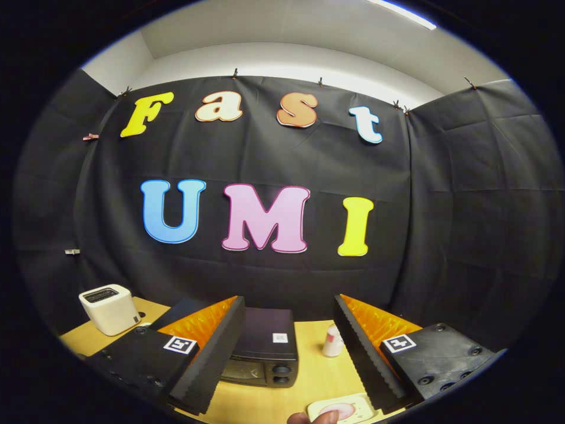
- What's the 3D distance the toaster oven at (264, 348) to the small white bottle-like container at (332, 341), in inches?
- roughly 9.1 inches
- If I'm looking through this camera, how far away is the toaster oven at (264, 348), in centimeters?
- It's roughly 28.4 centimeters from the lens.
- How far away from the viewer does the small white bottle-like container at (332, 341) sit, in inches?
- That's 15.7 inches.
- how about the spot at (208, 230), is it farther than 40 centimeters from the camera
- Yes.
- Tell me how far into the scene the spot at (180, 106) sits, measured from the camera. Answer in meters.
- 0.773 meters.
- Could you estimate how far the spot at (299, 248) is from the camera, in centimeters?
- About 81.0 centimeters from the camera.
